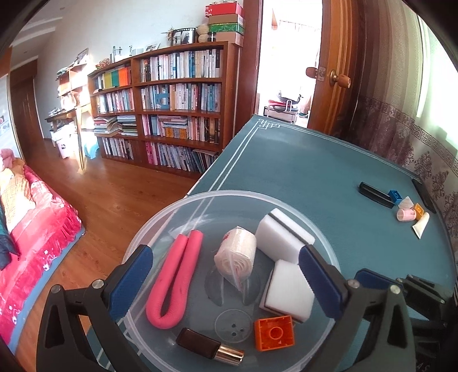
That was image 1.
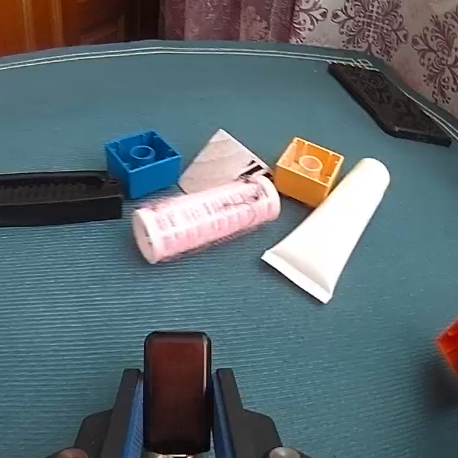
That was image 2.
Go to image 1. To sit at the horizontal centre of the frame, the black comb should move left.
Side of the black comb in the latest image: left.
